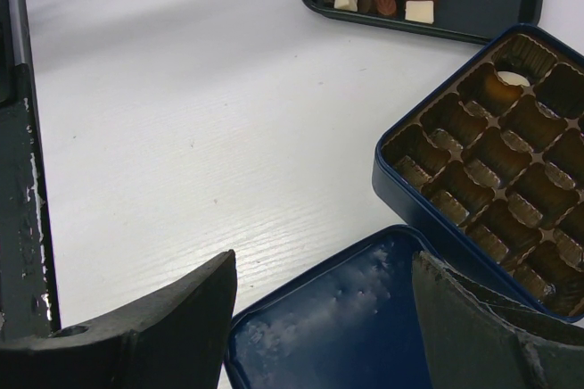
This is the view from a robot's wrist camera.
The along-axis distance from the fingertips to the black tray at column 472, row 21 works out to 32.0 centimeters.
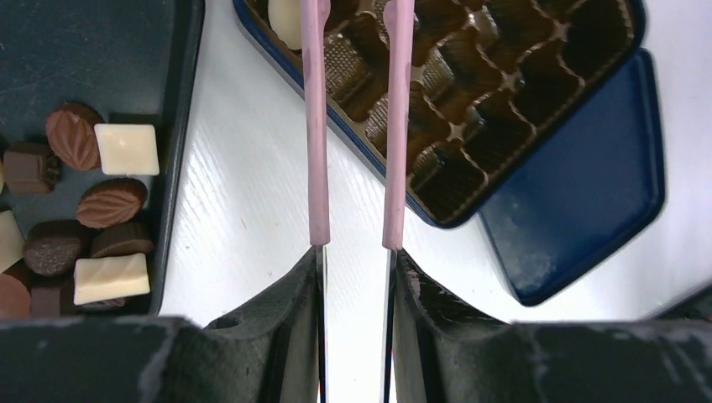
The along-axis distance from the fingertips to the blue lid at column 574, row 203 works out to 13.0 centimeters.
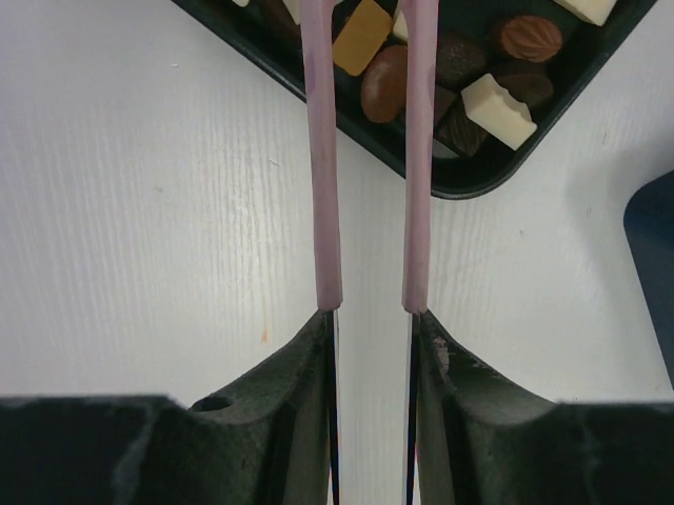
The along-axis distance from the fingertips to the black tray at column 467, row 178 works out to 10.1 centimeters.
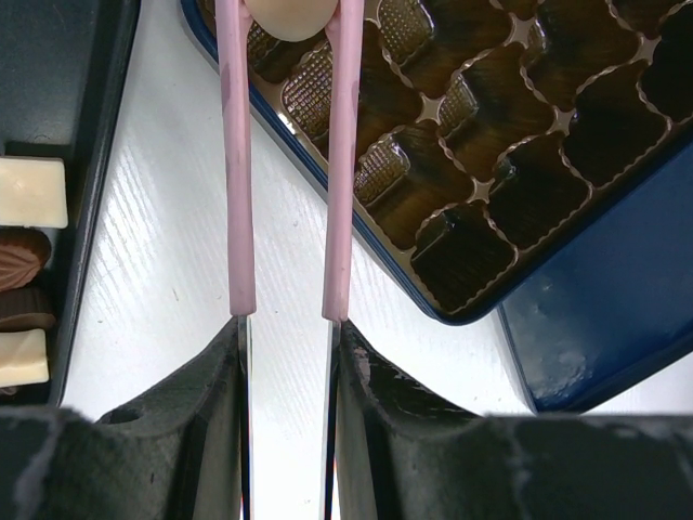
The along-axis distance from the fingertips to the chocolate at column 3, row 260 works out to 4.2 centimeters.
